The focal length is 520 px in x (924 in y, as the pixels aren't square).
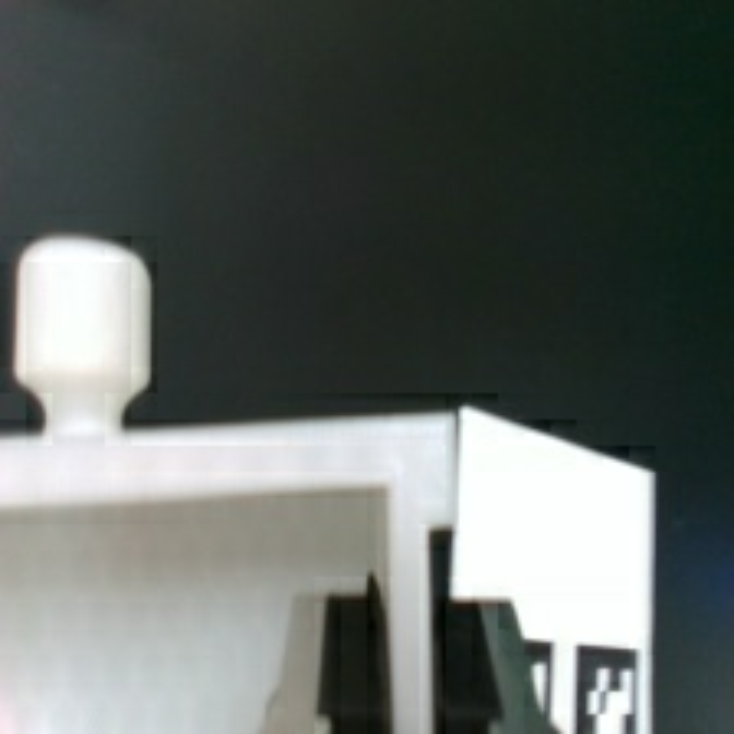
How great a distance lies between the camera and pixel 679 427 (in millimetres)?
293

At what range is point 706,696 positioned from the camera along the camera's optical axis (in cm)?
29.6

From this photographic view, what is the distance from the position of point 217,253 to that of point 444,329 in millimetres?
93

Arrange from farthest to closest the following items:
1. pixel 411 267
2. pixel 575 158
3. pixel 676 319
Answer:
pixel 676 319
pixel 575 158
pixel 411 267

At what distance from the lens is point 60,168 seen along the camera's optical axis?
15.1 cm

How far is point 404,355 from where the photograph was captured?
20.6 cm

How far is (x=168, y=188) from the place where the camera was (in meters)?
0.17

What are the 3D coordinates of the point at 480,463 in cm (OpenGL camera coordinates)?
(4.6, -2.5, -22.2)

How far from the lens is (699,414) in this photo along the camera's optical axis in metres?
0.30

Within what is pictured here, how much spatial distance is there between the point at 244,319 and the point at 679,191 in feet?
0.86

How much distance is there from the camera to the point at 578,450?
25.2 cm

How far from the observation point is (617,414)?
0.27 metres

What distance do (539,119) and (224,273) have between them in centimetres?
15.7

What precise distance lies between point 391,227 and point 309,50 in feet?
0.16

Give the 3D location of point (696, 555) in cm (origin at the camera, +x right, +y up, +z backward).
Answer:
(18.5, -6.2, -29.6)

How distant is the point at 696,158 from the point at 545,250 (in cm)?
13.7

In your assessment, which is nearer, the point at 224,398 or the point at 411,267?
the point at 224,398

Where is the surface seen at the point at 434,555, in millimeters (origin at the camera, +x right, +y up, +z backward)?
(25, -44, -210)

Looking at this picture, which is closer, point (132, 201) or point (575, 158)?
point (132, 201)

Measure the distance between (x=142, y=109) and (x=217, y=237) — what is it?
0.03 m

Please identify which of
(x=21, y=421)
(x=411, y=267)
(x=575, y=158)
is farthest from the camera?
(x=575, y=158)

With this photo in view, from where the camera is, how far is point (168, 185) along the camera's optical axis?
0.17 m
